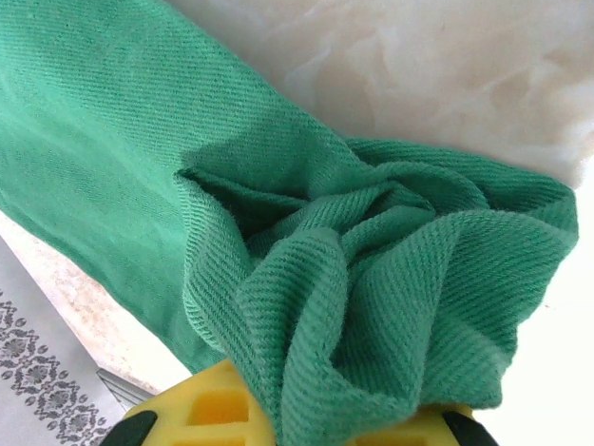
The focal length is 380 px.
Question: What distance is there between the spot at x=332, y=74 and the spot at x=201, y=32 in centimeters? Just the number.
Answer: 4.5

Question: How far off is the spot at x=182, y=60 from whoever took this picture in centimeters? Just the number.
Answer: 12.5

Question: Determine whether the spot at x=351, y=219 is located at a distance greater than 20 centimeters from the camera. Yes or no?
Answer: no

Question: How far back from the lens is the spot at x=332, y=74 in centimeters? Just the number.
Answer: 12.0

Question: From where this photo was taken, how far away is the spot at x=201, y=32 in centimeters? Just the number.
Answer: 12.1

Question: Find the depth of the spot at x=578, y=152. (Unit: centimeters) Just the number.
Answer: 9.2

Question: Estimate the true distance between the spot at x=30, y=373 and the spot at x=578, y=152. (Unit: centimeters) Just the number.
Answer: 77.8

